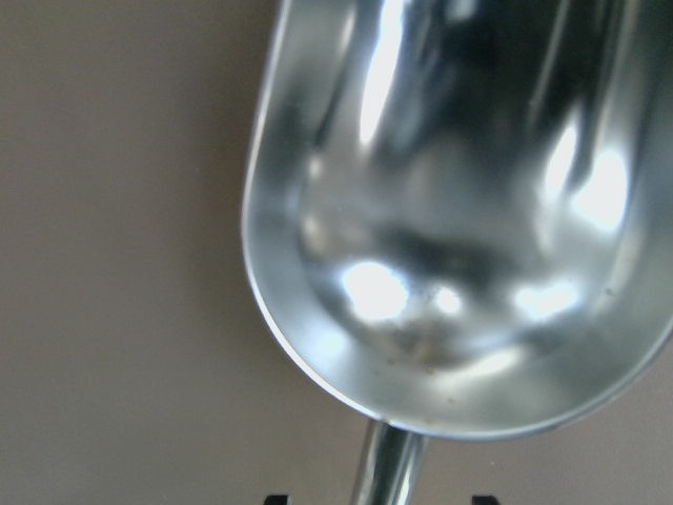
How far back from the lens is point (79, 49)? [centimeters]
around 15.5 cm
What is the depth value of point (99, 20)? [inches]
around 5.9 in
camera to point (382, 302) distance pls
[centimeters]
around 14.9 cm
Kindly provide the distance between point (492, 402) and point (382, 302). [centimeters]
around 4.3 cm
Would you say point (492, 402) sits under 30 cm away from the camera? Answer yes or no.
yes
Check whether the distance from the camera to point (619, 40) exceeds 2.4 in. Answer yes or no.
yes
